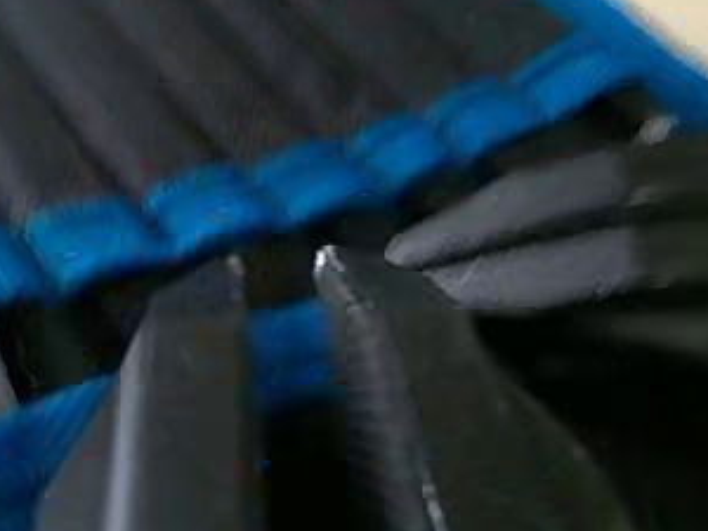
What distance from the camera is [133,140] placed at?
0.127 metres

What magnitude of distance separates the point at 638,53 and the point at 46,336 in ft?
0.373

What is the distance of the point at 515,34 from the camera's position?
6.66 inches

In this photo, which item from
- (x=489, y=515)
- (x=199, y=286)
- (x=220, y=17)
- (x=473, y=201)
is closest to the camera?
(x=489, y=515)

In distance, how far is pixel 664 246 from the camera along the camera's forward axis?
0.346ft

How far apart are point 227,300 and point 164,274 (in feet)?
0.109

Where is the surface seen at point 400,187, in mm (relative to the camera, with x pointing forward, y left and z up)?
(140, -6, 12)

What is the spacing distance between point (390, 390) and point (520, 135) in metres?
0.102

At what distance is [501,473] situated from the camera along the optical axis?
6.5 centimetres

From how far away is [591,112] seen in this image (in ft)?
0.529

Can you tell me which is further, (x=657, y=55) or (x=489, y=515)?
(x=657, y=55)

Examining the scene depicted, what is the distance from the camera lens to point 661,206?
0.351 feet

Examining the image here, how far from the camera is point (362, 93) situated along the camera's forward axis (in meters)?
0.153

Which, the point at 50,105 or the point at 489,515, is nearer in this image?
the point at 489,515

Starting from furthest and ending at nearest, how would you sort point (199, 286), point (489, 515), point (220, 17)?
point (220, 17)
point (199, 286)
point (489, 515)

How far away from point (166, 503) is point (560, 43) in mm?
128

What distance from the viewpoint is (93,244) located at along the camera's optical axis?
112mm

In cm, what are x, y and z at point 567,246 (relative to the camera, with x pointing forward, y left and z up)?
(10.8, -2.3, 0.2)

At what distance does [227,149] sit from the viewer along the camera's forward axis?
133 millimetres

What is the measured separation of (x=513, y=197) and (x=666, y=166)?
0.054ft

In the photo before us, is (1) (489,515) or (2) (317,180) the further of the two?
(2) (317,180)

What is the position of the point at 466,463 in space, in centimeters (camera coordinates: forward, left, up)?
(6.5, -0.7, -1.3)

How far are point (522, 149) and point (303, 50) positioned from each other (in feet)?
0.129
